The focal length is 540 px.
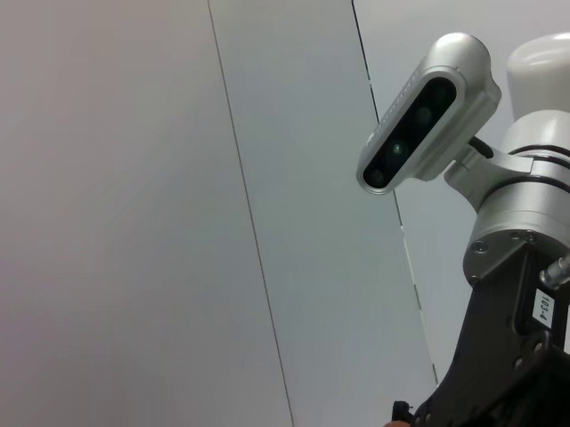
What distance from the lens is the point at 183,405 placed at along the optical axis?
21.32 inches

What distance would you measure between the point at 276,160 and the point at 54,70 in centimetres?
29.8

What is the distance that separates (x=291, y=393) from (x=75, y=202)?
35.0 cm

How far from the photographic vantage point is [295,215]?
724mm

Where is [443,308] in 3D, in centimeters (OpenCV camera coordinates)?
(27.5, 15.5, 91.2)

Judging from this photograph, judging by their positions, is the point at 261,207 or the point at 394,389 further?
the point at 394,389

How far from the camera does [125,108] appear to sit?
1.803ft

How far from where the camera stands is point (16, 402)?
427 millimetres

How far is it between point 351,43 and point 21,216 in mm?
616

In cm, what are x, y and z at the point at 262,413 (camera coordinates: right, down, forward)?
(-1.9, 22.4, 61.9)

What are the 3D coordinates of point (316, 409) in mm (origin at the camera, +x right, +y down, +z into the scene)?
(48, 248, 695)

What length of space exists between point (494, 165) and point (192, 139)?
431 mm

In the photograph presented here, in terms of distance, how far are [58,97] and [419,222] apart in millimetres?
616

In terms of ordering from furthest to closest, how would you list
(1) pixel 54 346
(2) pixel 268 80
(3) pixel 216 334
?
1. (2) pixel 268 80
2. (3) pixel 216 334
3. (1) pixel 54 346

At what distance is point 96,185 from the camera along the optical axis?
0.511 meters

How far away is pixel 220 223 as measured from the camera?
0.619m

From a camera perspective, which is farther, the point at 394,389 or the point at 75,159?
the point at 394,389

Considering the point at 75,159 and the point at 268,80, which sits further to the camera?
the point at 268,80

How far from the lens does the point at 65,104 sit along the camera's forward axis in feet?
1.647

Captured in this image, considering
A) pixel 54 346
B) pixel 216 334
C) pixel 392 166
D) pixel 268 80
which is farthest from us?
pixel 268 80

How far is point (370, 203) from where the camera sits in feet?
2.856

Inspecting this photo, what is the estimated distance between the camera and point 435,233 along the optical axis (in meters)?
0.904

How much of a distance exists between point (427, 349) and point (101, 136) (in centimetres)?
66.5
